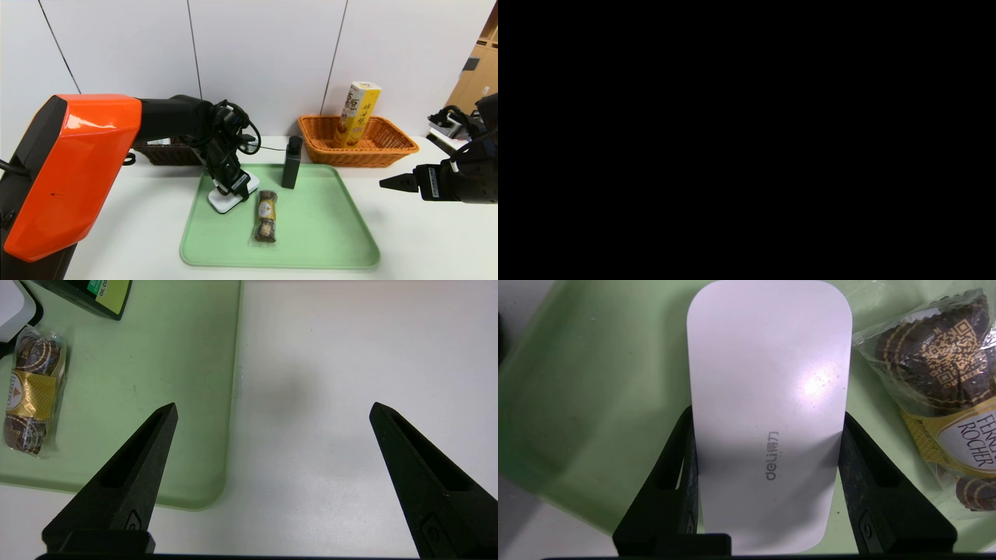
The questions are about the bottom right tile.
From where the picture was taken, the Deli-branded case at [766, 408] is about 10.1 cm away.
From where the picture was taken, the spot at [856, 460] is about 9.7 cm away.
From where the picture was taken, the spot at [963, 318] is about 9.0 cm away.
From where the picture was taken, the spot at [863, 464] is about 9.3 cm away.
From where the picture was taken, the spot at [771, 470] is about 11.1 cm away.
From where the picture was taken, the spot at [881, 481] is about 9.1 cm away.
